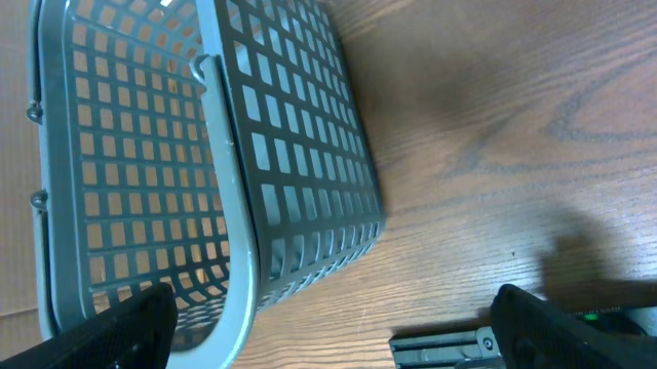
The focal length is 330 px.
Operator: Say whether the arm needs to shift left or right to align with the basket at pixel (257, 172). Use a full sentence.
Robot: With respect to the fingers, the basket is located on the left.
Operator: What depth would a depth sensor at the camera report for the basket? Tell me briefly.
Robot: The range from the camera to the basket is 185mm.
